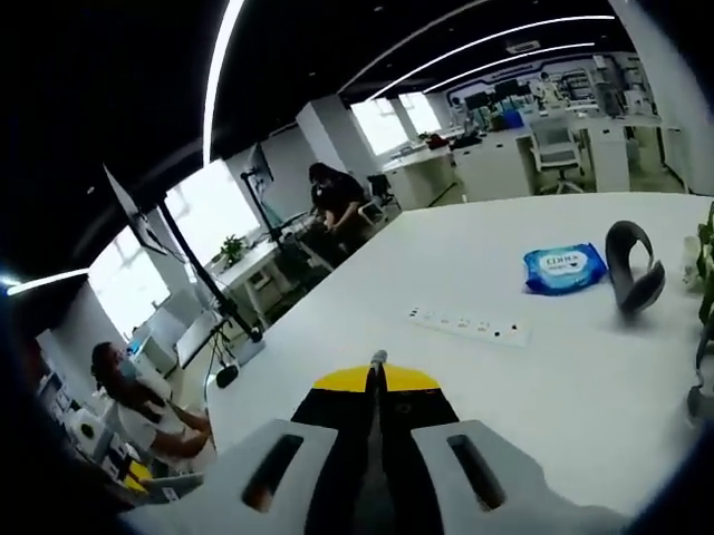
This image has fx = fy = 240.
How far away does the white power strip seen at (464, 323) sit from the point where this was shot?
A. 25.8cm
B. 41.6cm
B.
Using depth, how far is the spot at pixel (380, 116) from the white power strip seen at (464, 323)?
A. 1302.7cm
B. 599.2cm
B.
I want to know how far the table seen at (446, 373) is from the camera.
A. 16.3cm
B. 34.1cm
B.
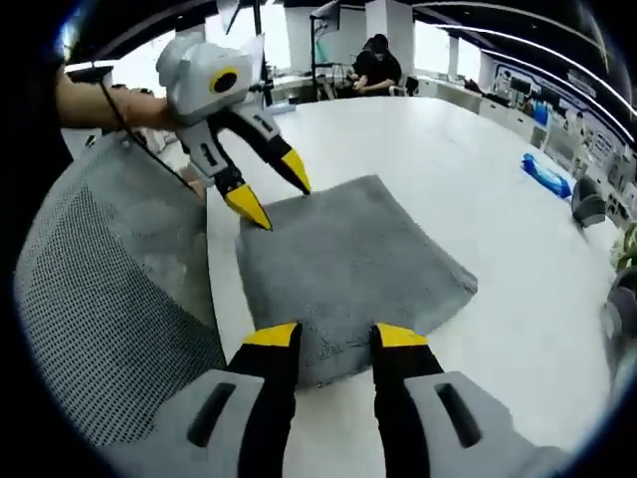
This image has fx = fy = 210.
How far away does the spot at pixel (311, 411) sit from the point where this was shot?
A. 6.2cm
B. 11.1cm
C. 19.9cm
D. 35.5cm
B.
Using depth, how far is the towel seen at (348, 261) from the spot at pixel (468, 82)?
A. 198.1cm
B. 404.4cm
C. 97.1cm
D. 825.3cm
B.
I want to know how far the person seen at (373, 65) is from the camera.
A. 97.9cm
B. 169.6cm
B.
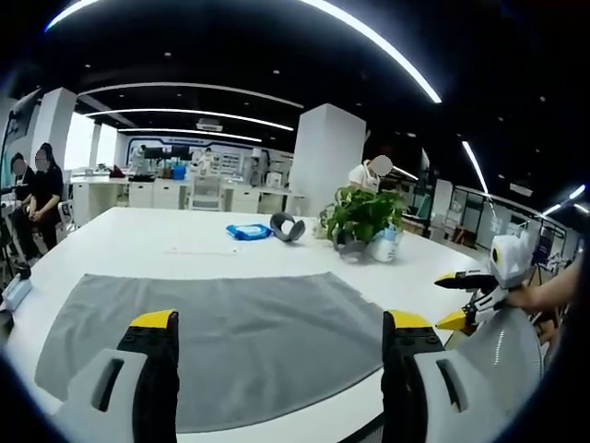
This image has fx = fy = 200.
How far away does the potted plant seen at (359, 214) sit from the point where this was shot?
A. 39.8cm
B. 76.1cm
C. 145.3cm
D. 20.9cm
B.
Using depth, how far is the blue packet seen at (247, 230) from the long white table seen at (138, 247)?
A. 24.2cm
B. 81.9cm
C. 44.5cm
D. 13.1cm
C.
I want to know how far the long white table seen at (138, 247) is from the camera.
A. 67.8cm
B. 34.6cm
C. 48.4cm
C.
